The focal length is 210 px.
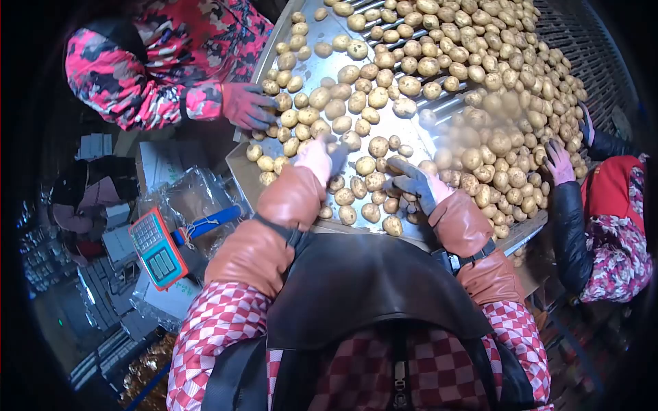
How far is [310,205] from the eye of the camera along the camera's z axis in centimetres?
36.3

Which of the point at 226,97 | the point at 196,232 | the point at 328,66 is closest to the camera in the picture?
the point at 226,97

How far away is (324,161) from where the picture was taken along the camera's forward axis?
0.402m

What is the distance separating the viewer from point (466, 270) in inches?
12.56

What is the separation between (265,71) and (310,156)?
0.327m

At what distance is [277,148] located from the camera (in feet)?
1.845

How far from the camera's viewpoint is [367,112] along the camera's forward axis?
1.548 ft

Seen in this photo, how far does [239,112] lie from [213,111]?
0.221ft

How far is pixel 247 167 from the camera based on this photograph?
75.9 centimetres

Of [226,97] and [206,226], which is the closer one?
[226,97]

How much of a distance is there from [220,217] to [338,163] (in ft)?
2.260

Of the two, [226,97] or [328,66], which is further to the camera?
[328,66]

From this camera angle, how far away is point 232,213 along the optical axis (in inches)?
36.44

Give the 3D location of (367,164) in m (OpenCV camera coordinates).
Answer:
(0.057, -0.098, 0.490)

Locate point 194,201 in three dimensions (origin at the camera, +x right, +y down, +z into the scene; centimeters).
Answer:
(-78.0, -2.1, 90.5)

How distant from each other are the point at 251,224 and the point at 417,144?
42.2 centimetres

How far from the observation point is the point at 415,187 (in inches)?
14.80

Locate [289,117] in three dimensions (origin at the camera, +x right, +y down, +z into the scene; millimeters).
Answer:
(-137, -226, 493)

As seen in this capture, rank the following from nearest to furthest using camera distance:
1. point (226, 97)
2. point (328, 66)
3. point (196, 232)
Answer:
point (226, 97) < point (328, 66) < point (196, 232)

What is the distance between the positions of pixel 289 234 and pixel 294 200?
0.201 ft

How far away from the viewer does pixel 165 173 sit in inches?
39.69

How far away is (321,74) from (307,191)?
0.357 m
